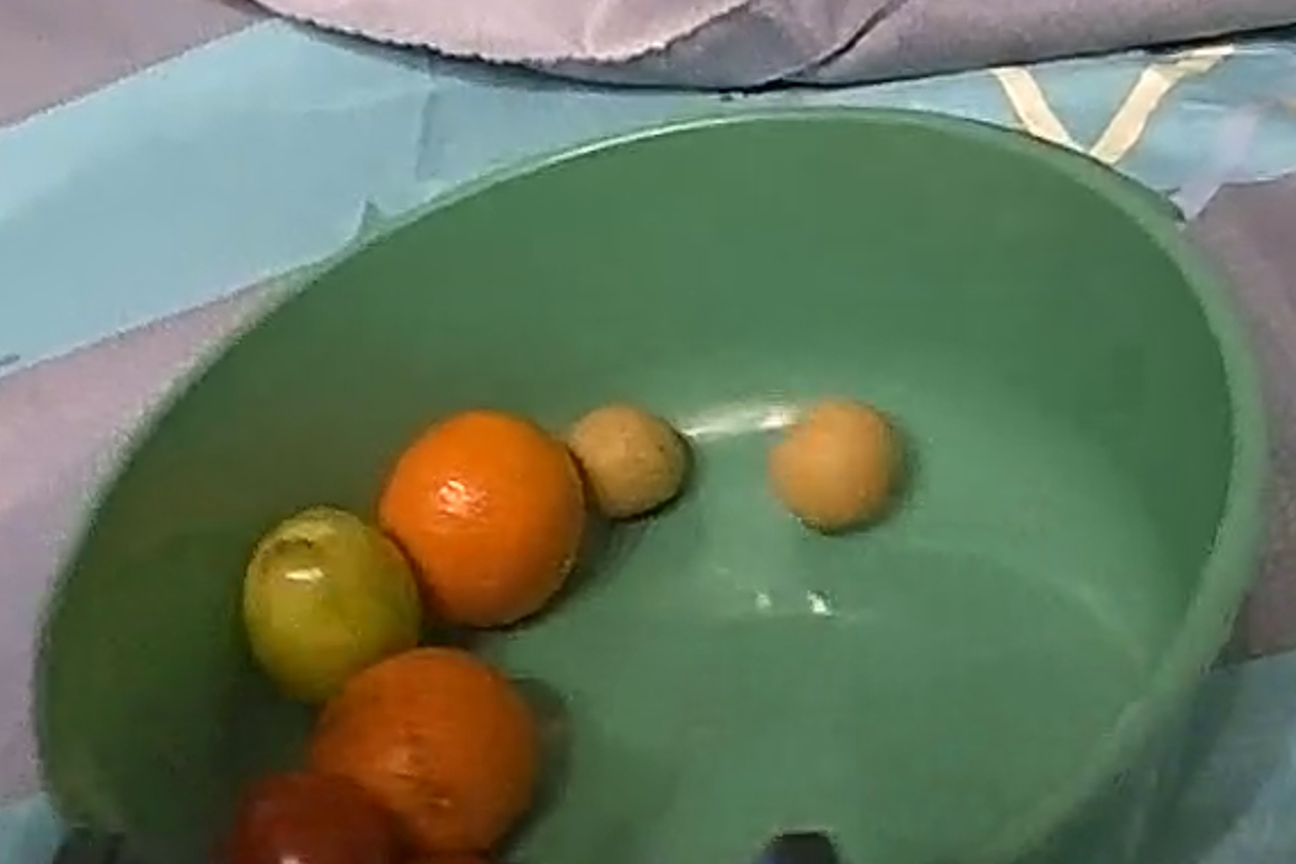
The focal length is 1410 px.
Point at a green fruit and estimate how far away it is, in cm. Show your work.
Position in the image: (331, 602)
Edge pixels: (248, 645), (399, 552)
Size in pixels = sqrt((399 - 248)^2 + (645 - 552)^2) = 177 px
True size: about 3.5 cm
Depth = focal length * true size / size in pixels = 1410 * 3.5 / 177 = 27.9 cm
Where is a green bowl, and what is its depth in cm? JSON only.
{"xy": [1141, 393], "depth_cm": 22.2}
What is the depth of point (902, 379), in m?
0.283
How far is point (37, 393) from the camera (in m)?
0.401
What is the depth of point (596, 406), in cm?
31.2
